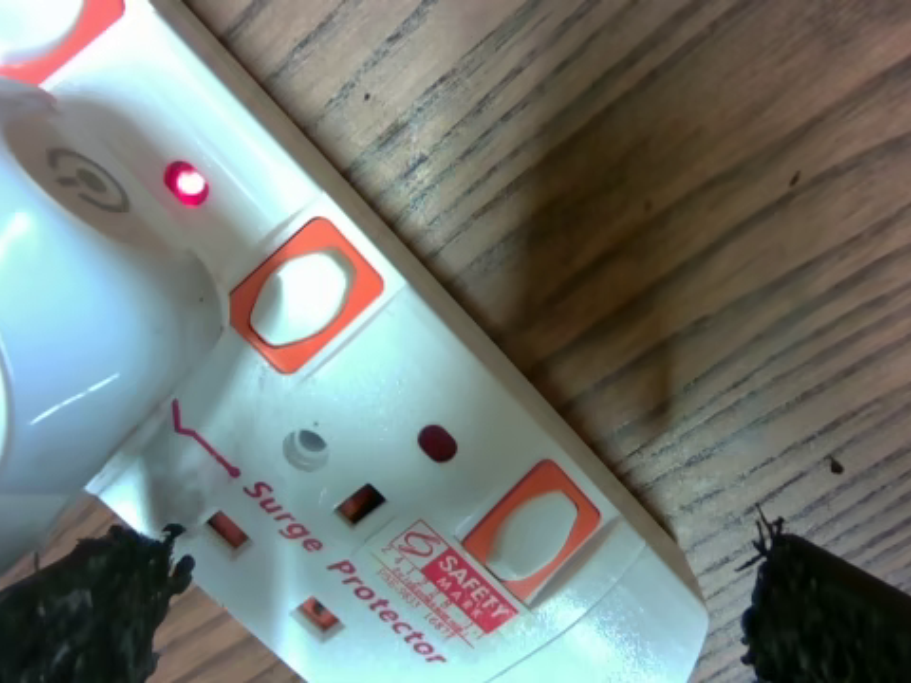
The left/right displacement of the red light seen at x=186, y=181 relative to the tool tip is 0.041 meters to the left.
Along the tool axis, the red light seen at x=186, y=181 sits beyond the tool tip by 0.019 meters.
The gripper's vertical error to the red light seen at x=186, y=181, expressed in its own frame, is 0.055 meters up.
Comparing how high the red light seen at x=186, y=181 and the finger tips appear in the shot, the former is higher.
